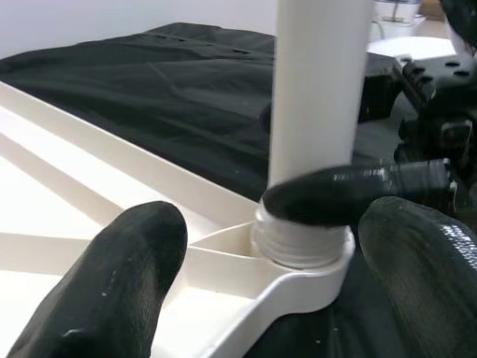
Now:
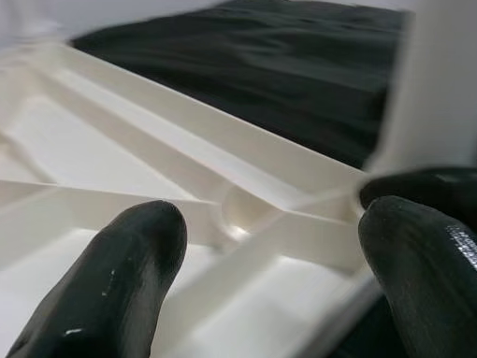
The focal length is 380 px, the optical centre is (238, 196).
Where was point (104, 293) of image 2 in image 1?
on the gripper
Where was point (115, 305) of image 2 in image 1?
on the gripper
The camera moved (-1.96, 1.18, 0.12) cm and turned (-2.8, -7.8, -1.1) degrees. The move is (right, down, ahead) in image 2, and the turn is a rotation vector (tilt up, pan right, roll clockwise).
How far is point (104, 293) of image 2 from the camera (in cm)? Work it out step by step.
Same point in image 1: it moves with the camera, so can't triangulate
Depth ≈ 6.0 cm
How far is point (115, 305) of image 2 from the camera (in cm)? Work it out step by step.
Same point in image 1: it moves with the camera, so can't triangulate
Depth ≈ 6.0 cm
